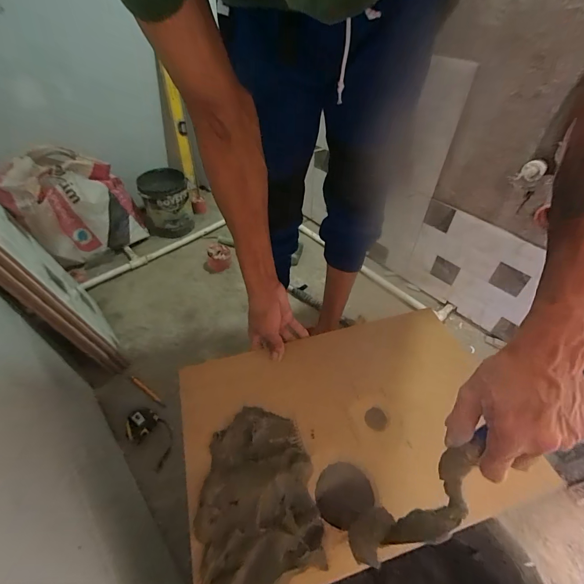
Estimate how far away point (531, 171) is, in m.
0.645
